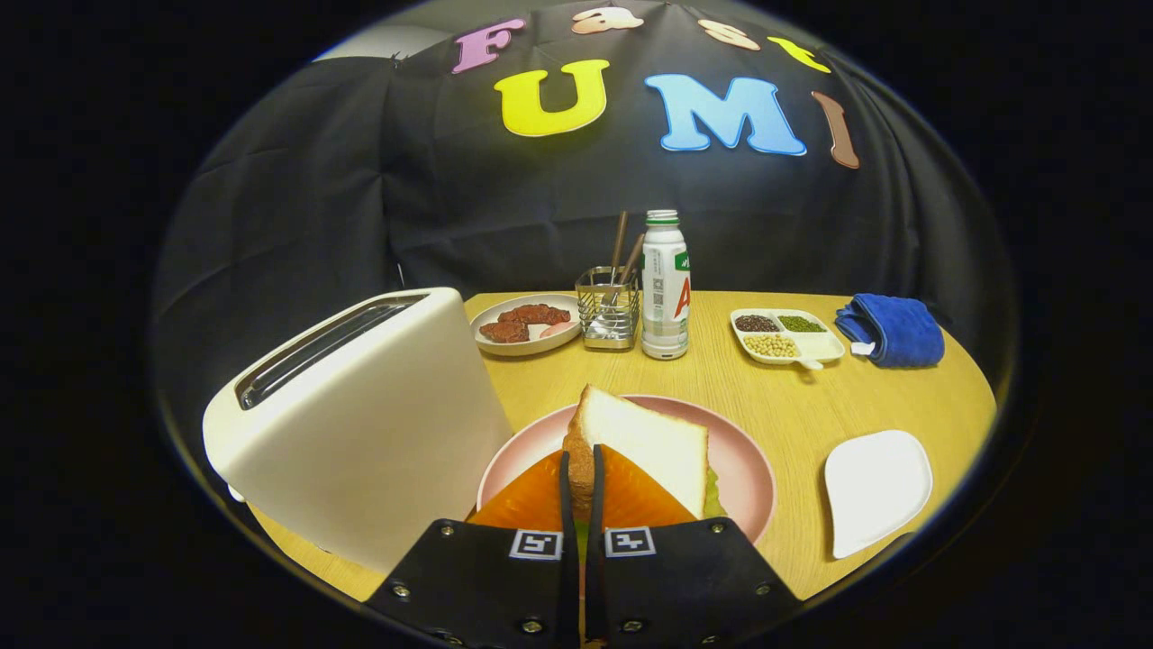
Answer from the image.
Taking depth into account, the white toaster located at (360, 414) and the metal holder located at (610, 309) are 34.5cm apart.
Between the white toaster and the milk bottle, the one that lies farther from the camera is the milk bottle.
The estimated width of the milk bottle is 5.8cm.
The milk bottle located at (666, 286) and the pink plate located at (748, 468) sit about 24.1cm from each other.
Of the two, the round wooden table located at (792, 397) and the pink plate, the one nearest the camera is the pink plate.
